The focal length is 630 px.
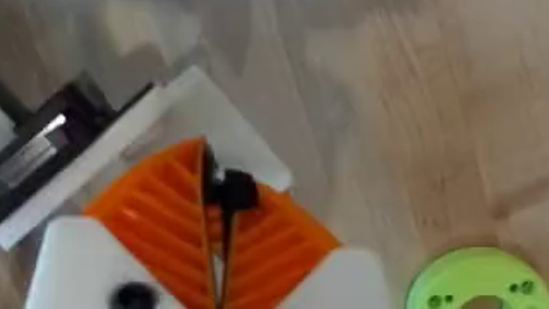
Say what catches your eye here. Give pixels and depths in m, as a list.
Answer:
- screw (232, 194): 0.178 m

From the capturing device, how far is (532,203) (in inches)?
16.37

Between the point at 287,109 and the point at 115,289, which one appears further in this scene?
the point at 287,109

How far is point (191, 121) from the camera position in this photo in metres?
0.213

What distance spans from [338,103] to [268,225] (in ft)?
0.737

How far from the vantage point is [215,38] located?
0.373 meters

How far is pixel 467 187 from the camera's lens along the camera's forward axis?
1.344ft

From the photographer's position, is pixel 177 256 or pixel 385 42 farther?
pixel 385 42

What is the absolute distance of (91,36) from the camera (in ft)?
1.204

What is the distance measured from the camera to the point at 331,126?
0.392 meters

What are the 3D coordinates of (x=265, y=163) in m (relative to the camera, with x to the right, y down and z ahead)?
(-0.004, 0.003, 0.226)

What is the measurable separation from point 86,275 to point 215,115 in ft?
0.289

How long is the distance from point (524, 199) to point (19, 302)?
0.335 meters

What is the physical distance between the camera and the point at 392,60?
0.385m

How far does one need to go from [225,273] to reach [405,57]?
10.18 inches

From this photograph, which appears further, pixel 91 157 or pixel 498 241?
pixel 498 241

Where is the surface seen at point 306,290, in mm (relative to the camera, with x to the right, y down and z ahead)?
(7, 33, 157)

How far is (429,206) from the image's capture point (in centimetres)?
41.1
